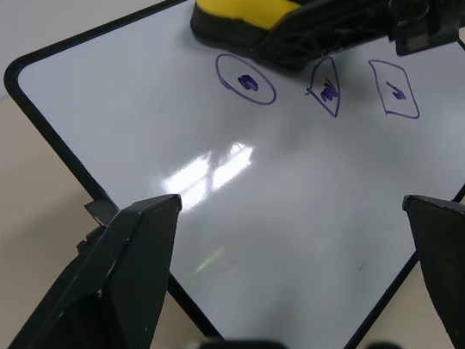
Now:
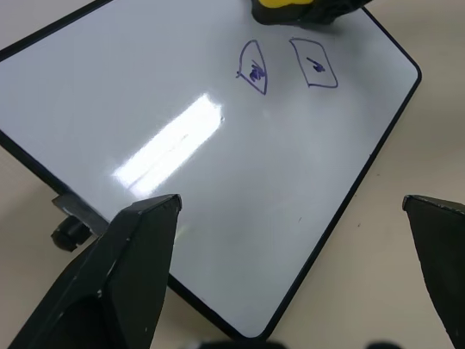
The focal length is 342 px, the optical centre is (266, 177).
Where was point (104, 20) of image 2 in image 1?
[173, 22]
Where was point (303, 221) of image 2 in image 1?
[367, 269]
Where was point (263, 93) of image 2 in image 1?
[334, 115]
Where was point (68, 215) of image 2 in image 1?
[99, 224]
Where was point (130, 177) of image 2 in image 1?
[174, 190]
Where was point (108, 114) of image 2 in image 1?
[161, 118]
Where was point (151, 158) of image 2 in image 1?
[199, 172]
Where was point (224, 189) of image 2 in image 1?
[277, 218]
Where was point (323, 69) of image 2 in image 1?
[404, 96]
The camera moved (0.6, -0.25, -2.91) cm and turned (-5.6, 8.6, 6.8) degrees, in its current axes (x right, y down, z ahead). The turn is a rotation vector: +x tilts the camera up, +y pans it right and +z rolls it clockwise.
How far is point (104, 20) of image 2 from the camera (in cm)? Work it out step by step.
Match in image 1: (173, 22)
Lens distortion: small
Without the rotation = (173, 22) rotated by (5.6, -8.6, -6.8) degrees = (86, -14)
Disparity in y = -14 − 20 = -34 px
Pixels from centre = -14 − 177 = -191 px
Depth = (focal length × move down − pixels from centre × move ahead) / disparity = (342 × (-0.25) − (-191) × (-2.91)) / (-34) = (-85.5 − 555.81) / (-34) = -641.31 / (-34) = 18.9 cm
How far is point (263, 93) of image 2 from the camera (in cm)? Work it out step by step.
Match in image 1: (334, 115)
Lens distortion: small
Without the rotation = (334, 115) rotated by (5.6, -8.6, -6.8) degrees = (273, 76)
Disparity in y = 76 − 93 = -17 px
Pixels from centre = 76 − 177 = -101 px
Depth = (focal length × move down − pixels from centre × move ahead) / disparity = (342 × (-0.25) − (-101) × (-2.91)) / (-17) = (-85.5 − 293.91) / (-17) = -379.41 / (-17) = 22.3 cm
